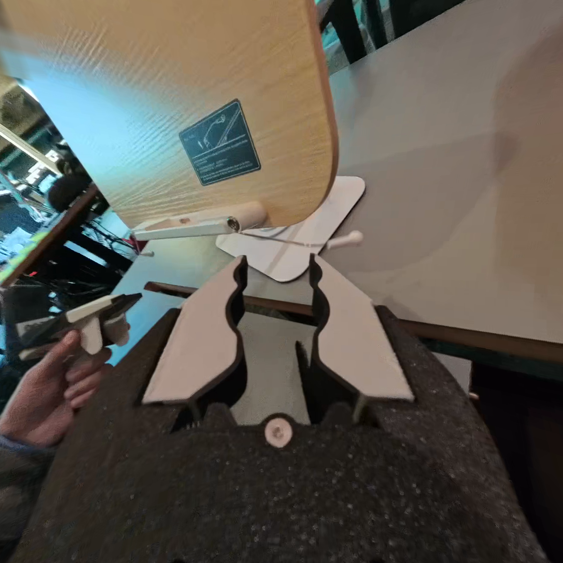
the surface at (211, 280) vs the surface at (149, 67) closest: The surface at (211, 280)
the surface at (247, 176) rearward offset from the surface at (218, 339): 4 in
nearer to lens (the surface at (447, 156) / the surface at (378, 312)): The surface at (378, 312)
3D distance between the surface at (218, 339) and the surface at (447, 156): 12 in
the surface at (266, 356) z distance from camera: 9 in
true distance the surface at (247, 176) to the surface at (149, 67): 4 in
